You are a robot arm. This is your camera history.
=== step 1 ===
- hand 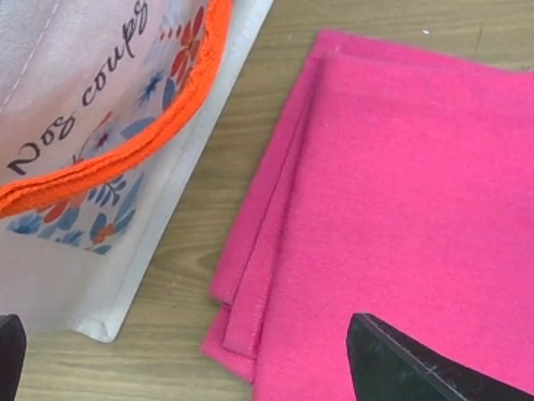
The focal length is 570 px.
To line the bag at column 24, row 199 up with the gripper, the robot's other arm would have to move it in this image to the right.
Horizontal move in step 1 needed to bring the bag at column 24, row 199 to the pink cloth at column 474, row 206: right.
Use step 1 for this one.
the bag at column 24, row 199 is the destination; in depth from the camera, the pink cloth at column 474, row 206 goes closer
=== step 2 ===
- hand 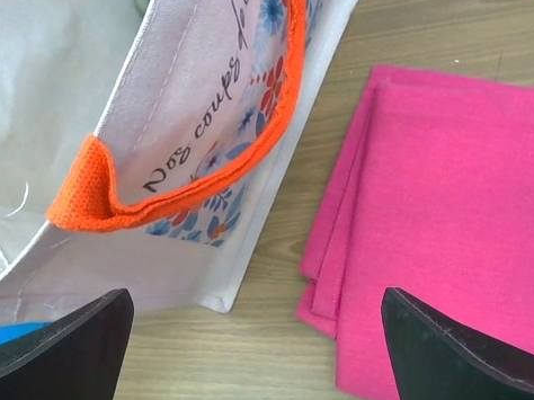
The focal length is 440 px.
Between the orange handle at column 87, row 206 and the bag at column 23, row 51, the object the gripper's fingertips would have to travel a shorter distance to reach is the orange handle.
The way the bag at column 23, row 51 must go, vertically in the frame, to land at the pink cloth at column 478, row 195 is down.
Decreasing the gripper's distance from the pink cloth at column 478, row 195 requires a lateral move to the right.
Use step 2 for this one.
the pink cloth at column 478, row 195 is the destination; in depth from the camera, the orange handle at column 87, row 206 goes farther
